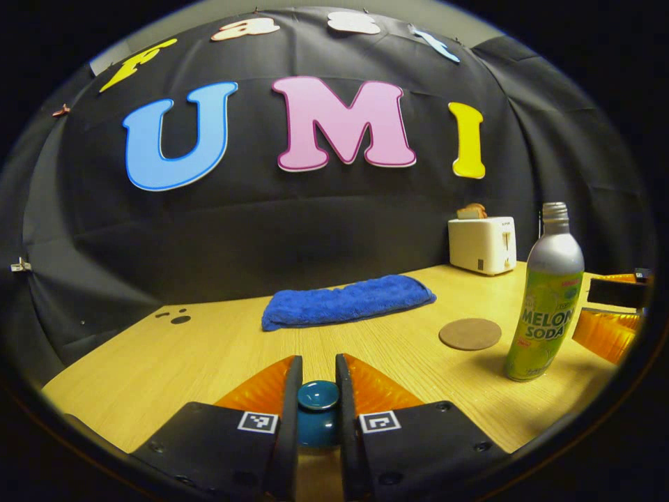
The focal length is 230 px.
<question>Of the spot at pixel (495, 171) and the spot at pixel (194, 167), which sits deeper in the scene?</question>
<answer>The spot at pixel (495, 171) is the more distant one.</answer>
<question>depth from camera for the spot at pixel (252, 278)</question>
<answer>Looks like 579 mm.</answer>
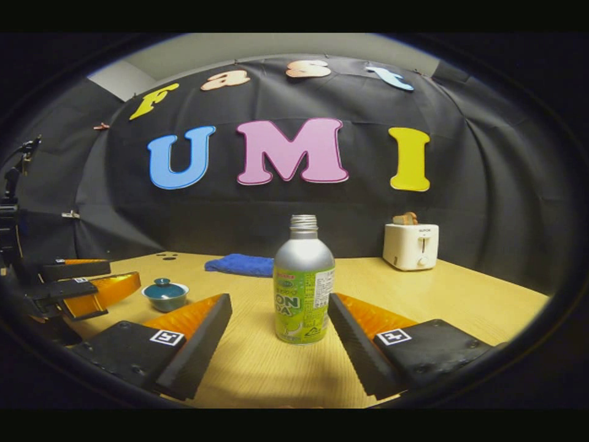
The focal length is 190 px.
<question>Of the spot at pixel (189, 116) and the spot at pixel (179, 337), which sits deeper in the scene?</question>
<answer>The spot at pixel (189, 116) is the more distant one.</answer>
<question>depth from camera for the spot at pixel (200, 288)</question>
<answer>Looks like 344 mm.</answer>
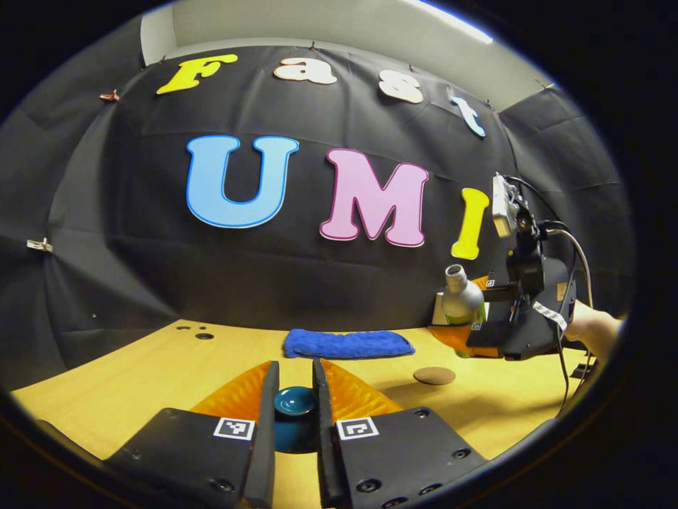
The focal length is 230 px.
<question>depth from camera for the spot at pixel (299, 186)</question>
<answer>Looks like 675 mm.</answer>
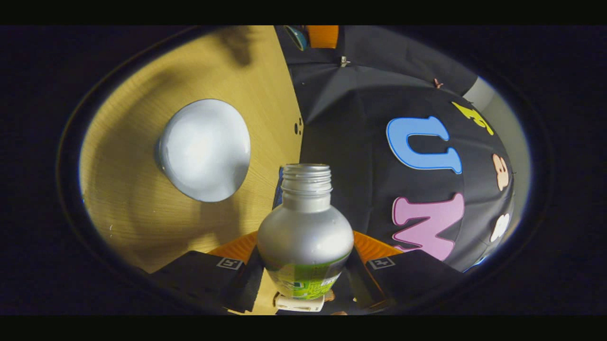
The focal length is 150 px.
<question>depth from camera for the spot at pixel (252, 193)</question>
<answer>Looks like 230 mm.</answer>
